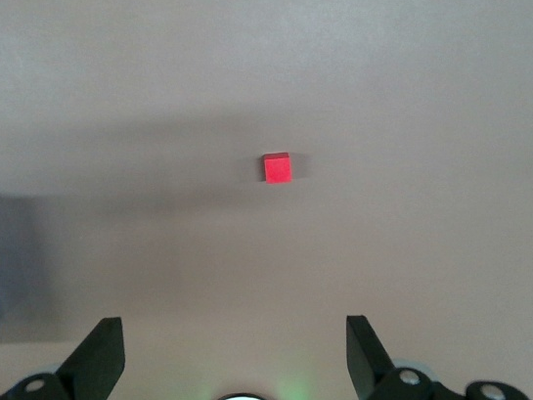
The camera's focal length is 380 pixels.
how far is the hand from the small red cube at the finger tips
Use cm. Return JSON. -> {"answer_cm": 37.3}
